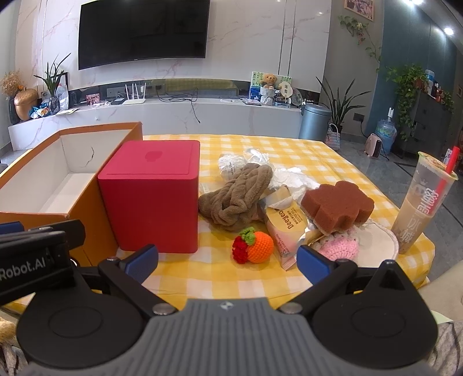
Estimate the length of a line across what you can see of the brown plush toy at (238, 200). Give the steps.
Actual size ≈ 10.2 cm
Endpoints: (211, 219), (271, 178)
Size in pixels = √((271 - 211)² + (219 - 178)²) = 73 px
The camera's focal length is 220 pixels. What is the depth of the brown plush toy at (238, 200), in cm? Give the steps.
Distance = focal length × actual size / size in pixels = 220 × 10.2 / 73 = 30.7 cm
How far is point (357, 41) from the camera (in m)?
1.504
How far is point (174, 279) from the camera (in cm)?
23.9
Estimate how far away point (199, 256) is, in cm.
27.1
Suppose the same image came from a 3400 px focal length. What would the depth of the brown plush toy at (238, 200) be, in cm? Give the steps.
Distance = focal length × actual size / size in pixels = 3400 × 10.2 / 73 = 475.1 cm
